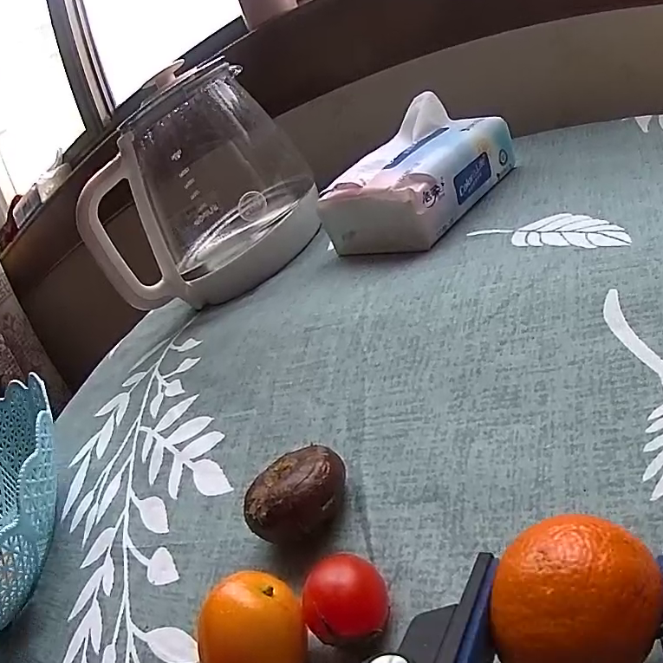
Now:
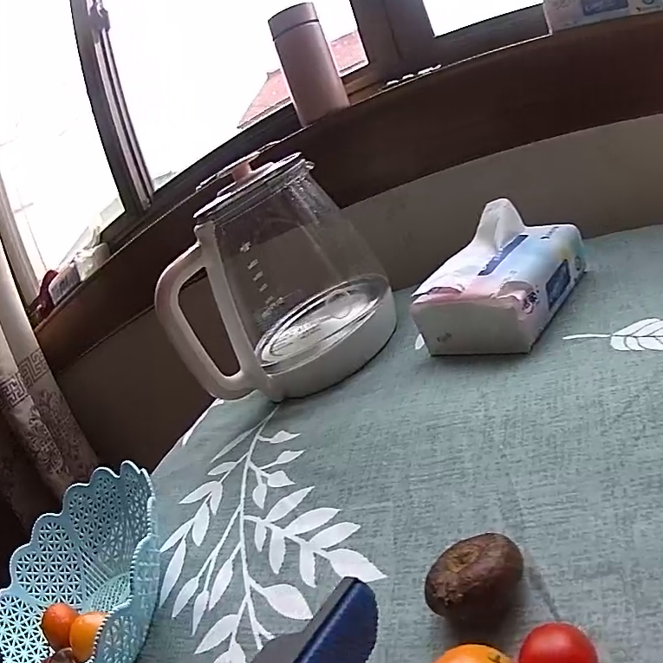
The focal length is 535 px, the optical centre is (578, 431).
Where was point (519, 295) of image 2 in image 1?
[419, 187]
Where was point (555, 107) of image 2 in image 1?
[505, 2]
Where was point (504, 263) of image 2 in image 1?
[413, 155]
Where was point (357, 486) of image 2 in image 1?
[231, 393]
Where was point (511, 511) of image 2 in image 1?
[356, 421]
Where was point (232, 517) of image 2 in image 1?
[130, 428]
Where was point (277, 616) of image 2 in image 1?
[143, 530]
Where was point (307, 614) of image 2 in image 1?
[164, 527]
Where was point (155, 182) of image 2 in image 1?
[117, 98]
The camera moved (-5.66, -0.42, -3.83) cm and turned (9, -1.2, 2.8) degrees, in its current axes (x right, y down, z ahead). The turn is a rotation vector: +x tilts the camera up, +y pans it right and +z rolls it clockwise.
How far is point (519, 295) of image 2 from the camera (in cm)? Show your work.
In image 1: (419, 187)
Lens distortion: too large to triangulate
Depth by eye ≈ 34.8 cm
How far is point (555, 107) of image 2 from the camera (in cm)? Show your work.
In image 1: (505, 2)
Lens distortion: too large to triangulate
Depth by eye ≈ 49.2 cm
